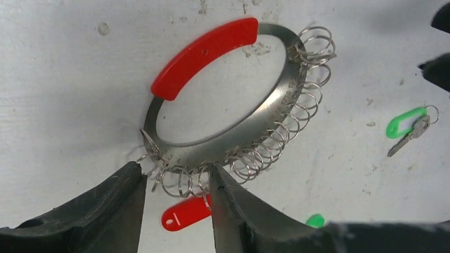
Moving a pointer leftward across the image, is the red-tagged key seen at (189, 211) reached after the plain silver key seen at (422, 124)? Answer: Yes
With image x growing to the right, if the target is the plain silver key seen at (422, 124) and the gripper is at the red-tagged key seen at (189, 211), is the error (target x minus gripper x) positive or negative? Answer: Positive
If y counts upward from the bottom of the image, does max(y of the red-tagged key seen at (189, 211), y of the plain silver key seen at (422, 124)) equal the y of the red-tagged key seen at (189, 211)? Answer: No
